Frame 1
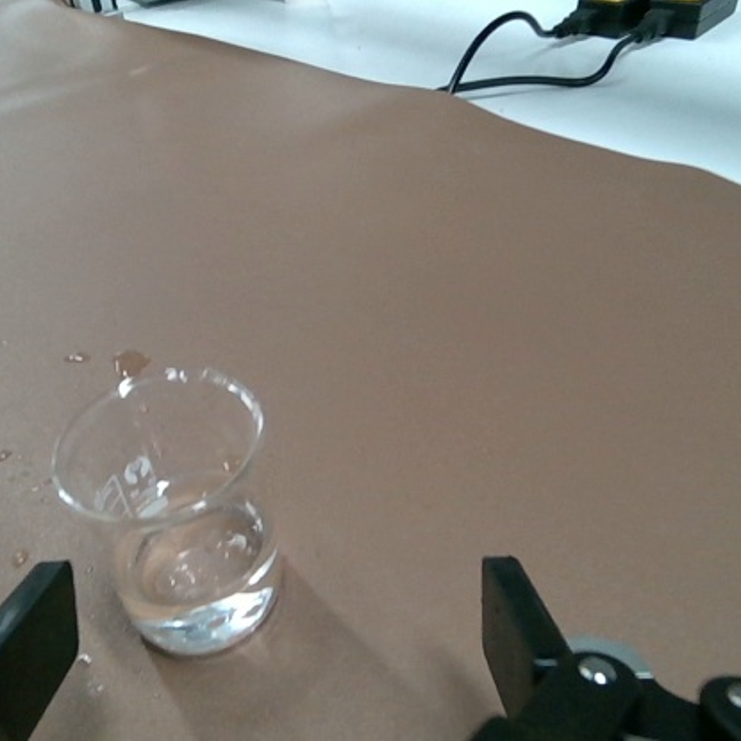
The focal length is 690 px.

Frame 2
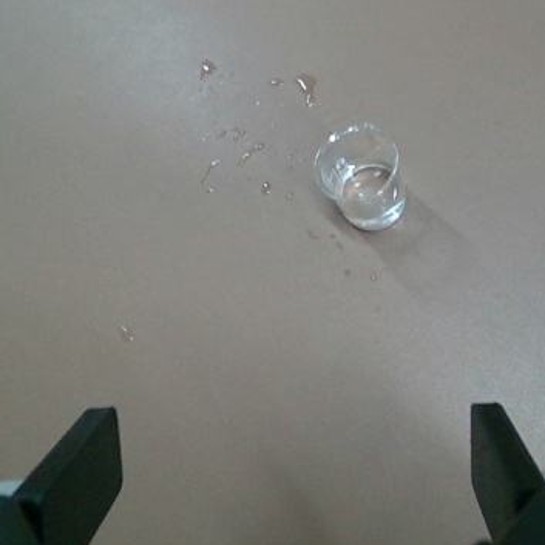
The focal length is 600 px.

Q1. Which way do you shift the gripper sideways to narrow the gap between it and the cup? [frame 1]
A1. left

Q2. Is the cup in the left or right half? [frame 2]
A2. right

